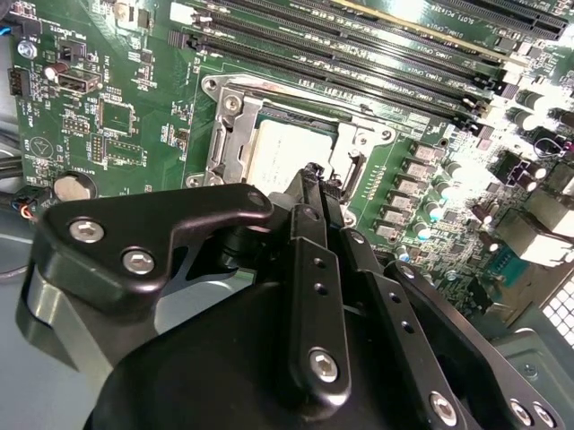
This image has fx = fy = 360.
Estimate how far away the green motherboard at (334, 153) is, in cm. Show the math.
Actual size ≈ 28.5 cm
Edge pixels: (23, 153), (567, 153)
Size in the image = 567 − 23 = 544 px
Distance = focal length × actual size / size in the image = 360 × 28.5 / 544 = 18.9 cm
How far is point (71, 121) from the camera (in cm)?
18.5
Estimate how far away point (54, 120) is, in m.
0.185
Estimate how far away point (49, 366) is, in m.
0.160
